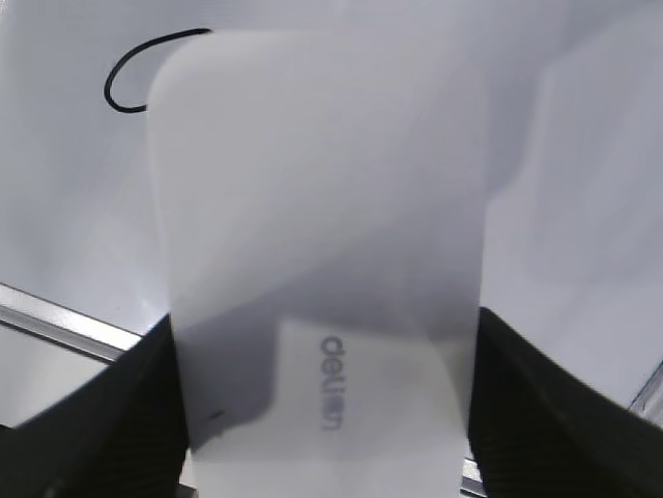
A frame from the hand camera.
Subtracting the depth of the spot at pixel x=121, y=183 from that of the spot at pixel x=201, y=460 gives -4.6 inches.
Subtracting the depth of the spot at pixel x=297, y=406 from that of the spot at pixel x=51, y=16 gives 3.9 inches.
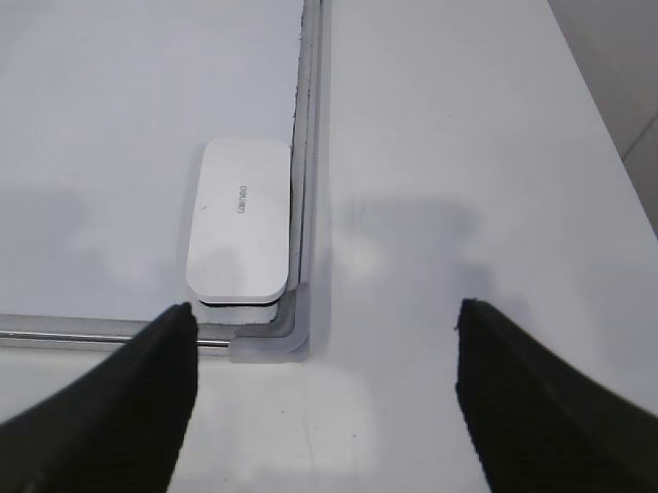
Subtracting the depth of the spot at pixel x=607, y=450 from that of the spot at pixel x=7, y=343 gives 8.9 inches.
